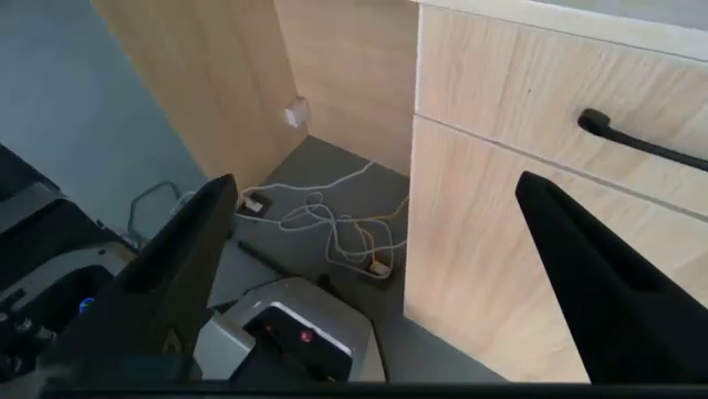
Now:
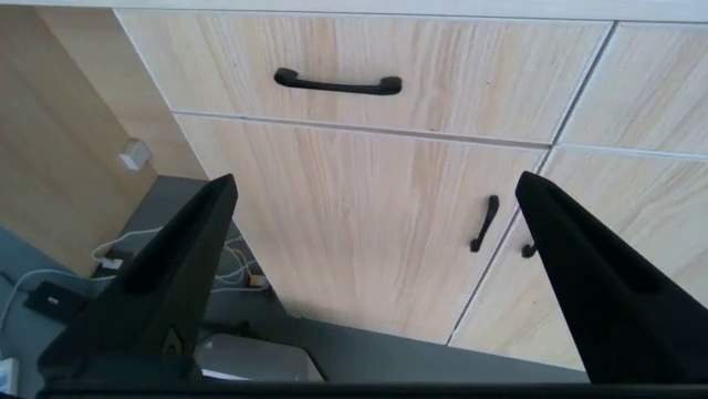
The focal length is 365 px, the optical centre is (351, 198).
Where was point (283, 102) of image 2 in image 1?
[563, 143]
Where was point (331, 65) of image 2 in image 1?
[671, 126]
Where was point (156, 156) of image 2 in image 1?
[313, 117]
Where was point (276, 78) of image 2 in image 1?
[580, 119]
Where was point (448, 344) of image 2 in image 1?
out of view
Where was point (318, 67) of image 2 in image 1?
[648, 121]
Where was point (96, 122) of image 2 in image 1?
[277, 76]
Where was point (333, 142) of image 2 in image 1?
[594, 198]
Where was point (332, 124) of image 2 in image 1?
[610, 182]
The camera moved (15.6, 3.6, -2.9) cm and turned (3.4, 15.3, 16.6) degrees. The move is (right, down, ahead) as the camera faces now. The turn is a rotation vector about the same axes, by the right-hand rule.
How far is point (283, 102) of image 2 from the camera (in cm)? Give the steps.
Same point in image 1: (563, 143)
Lens distortion: small
With the camera's turn undone = (563, 143) rotated by (-3.4, -15.3, -16.6) degrees = (429, 130)
Parallax in x = 429 - 283 = 146 px
Pixels from centre = 429 - 351 = 78 px
Depth = (focal length * move right - pixels from centre * move ahead) / parallax = (365 * 15.6 - 78 * (-2.9)) / 146 = (5694 - (-226.2)) / 146 = 5920.2 / 146 = 40.5 cm
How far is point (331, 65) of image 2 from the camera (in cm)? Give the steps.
Same point in image 1: (671, 126)
Lens distortion: small
With the camera's turn undone = (671, 126) rotated by (-3.4, -15.3, -16.6) degrees = (503, 97)
Parallax in x = 503 - 331 = 172 px
Pixels from centre = 503 - 351 = 152 px
Depth = (focal length * move right - pixels from centre * move ahead) / parallax = (365 * 15.6 - 152 * (-2.9)) / 172 = (5694 - (-440.8)) / 172 = 6134.8 / 172 = 35.7 cm
